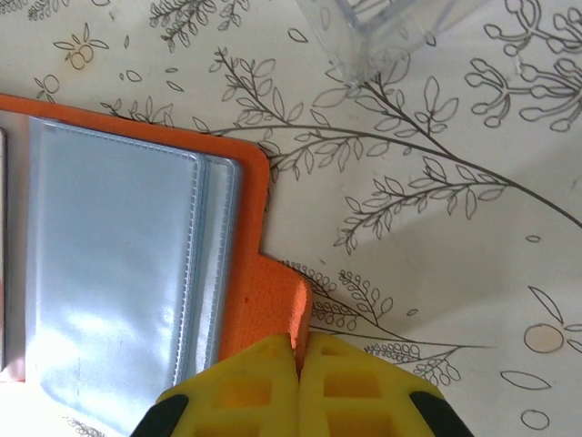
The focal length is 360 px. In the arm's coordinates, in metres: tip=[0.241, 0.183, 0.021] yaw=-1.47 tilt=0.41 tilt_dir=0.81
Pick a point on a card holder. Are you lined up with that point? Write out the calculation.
Card holder: at (247, 274)
Where the gripper would land: (307, 335)
Offset right in the image ≈ -0.017 m
Offset up in the image ≈ 0.018 m
Image right, in the arm's axes = (cos(yaw), sin(yaw)) = (cos(-1.47), sin(-1.47)) = (0.101, -0.995)
Image up, in the arm's axes = (-sin(yaw), cos(yaw)) = (0.995, 0.101)
Move = offset right × image right + offset up × image up = -0.017 × (0.101, -0.995) + 0.018 × (0.995, 0.101) = (0.016, 0.019) m
Goal = tip + move = (0.241, 0.183) + (0.016, 0.019) = (0.257, 0.202) m
Length of the move = √(0.016² + 0.019²) = 0.025 m
Lined up (within 0.02 m)? 0.025 ≥ 0.02, so no
